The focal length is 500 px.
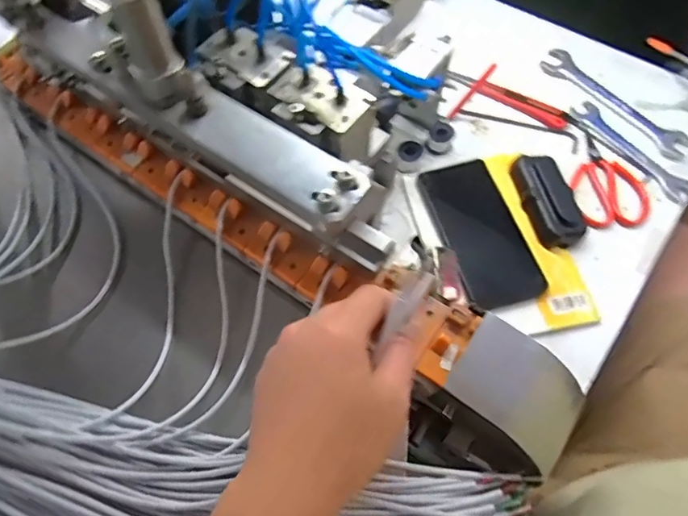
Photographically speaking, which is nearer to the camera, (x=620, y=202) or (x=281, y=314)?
(x=281, y=314)

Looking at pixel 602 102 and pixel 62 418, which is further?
pixel 602 102

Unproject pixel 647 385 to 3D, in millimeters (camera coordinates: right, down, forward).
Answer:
(324, 137, 557)

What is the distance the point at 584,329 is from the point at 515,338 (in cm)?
19.1

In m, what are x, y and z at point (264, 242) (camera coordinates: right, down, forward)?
(-0.061, -0.012, 0.381)

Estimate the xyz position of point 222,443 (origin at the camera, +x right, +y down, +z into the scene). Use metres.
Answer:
(-0.079, 0.121, 0.320)

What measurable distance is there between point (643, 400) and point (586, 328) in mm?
135

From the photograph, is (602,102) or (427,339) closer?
(427,339)

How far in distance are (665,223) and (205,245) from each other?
465mm

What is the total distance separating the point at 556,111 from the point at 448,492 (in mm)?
464

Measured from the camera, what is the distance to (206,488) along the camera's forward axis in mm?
302

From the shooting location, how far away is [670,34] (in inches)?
68.06

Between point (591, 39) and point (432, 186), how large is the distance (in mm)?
319

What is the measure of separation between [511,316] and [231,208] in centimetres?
28.5

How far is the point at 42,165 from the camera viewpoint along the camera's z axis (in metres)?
0.417

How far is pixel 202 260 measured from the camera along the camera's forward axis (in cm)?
39.1

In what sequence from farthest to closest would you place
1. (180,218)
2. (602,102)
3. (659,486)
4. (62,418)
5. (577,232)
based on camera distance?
1. (602,102)
2. (577,232)
3. (180,218)
4. (659,486)
5. (62,418)

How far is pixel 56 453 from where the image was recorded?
276 millimetres

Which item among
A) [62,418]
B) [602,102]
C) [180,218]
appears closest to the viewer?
[62,418]

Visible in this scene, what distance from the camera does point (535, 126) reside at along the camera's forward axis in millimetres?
598

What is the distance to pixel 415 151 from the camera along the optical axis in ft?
1.807

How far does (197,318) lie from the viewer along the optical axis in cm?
37.1

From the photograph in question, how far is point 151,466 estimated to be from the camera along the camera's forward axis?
300mm
